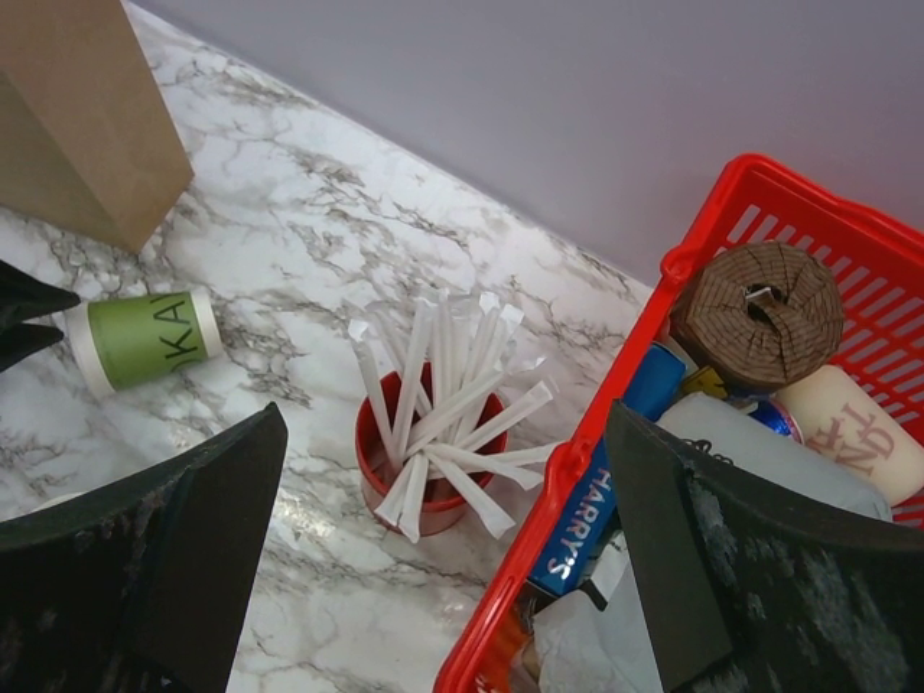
Looking at the picture, what's the actual width of the cup near <130, 342>?
Options: 14cm | 7cm
7cm
distance camera the cup near <130, 342>
Options: 47cm | 90cm
47cm
